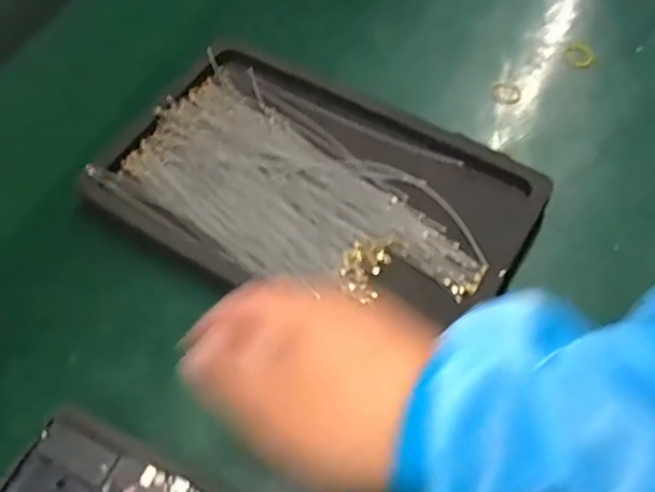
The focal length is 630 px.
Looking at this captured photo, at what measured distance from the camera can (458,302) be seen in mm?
347

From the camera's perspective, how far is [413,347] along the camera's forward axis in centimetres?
21.5

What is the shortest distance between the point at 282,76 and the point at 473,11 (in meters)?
0.158

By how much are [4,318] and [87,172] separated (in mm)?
98

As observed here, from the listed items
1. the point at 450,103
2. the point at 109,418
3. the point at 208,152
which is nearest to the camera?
the point at 109,418

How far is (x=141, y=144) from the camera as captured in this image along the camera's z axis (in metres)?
0.405

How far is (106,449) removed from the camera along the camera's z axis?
0.299m

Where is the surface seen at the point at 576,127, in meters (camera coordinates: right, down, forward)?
(0.165, -0.078, 0.419)

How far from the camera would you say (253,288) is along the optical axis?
260mm

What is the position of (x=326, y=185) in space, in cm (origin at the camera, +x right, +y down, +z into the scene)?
(0.0, -3.7, 38.4)

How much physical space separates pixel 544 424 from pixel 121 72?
42.4cm

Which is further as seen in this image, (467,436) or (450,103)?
(450,103)

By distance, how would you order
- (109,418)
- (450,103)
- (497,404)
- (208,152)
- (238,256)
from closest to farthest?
(497,404) < (109,418) < (238,256) < (208,152) < (450,103)

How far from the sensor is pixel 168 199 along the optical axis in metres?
0.382

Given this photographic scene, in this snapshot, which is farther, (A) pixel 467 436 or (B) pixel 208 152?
(B) pixel 208 152

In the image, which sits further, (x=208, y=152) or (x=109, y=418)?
(x=208, y=152)

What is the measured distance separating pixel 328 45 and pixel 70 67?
0.199m

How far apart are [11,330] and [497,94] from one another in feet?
1.123

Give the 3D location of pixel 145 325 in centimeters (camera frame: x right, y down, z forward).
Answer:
(-10.2, 4.4, 35.5)

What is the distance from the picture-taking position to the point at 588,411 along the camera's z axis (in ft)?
0.645

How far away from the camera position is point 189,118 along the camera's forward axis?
413mm

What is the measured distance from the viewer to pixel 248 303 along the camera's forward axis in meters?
0.253

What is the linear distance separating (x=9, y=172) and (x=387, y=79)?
0.906 feet
